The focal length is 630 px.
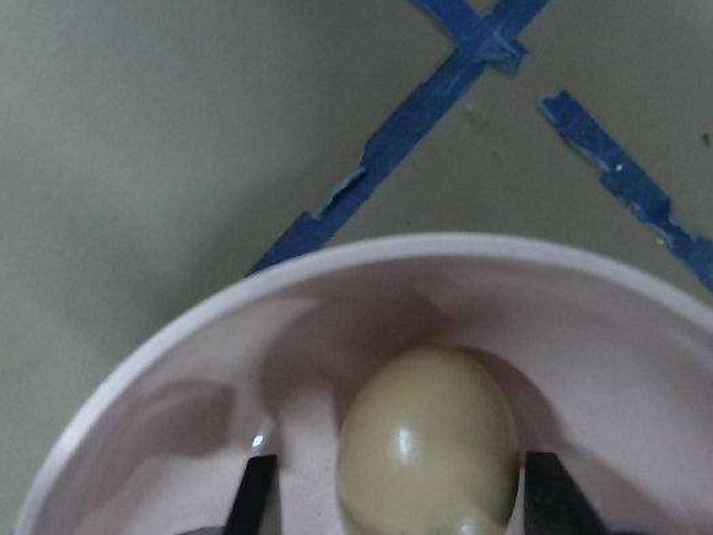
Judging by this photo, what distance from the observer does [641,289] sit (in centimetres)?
16.9

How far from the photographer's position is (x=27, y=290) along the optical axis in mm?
165

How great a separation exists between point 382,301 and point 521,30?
0.255 ft

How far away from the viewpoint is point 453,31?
0.158m

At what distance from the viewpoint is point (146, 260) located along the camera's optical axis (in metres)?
0.165

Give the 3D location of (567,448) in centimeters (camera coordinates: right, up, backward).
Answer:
(5.5, -4.7, -16.4)

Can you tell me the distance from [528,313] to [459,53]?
6.8cm

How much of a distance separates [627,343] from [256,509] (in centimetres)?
9.1

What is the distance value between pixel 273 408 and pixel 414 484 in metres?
0.044

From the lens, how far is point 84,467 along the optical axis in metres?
0.114

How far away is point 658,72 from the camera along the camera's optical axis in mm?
162

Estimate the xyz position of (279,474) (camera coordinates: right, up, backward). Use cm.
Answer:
(-1.9, -5.2, -15.6)

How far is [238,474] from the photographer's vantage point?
16.5 centimetres

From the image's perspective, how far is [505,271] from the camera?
14.0 cm

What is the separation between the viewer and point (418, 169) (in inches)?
6.42

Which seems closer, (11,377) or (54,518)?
(54,518)

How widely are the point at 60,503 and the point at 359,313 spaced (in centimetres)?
7.5

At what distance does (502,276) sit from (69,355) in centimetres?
11.5

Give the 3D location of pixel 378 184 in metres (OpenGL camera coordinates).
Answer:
(0.006, 0.022, -0.163)

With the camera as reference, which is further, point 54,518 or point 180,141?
point 180,141

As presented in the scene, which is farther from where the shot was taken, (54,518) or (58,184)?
(58,184)
